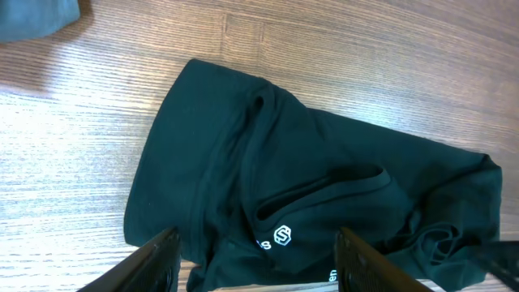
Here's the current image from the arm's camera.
<question>Should the end effector go left or right so it's aligned with the small white round logo?</question>
<answer>Right.</answer>
<question>How far in front of the end effector tip, along its axis, is the small white round logo?</question>
<answer>0.107 m.</answer>
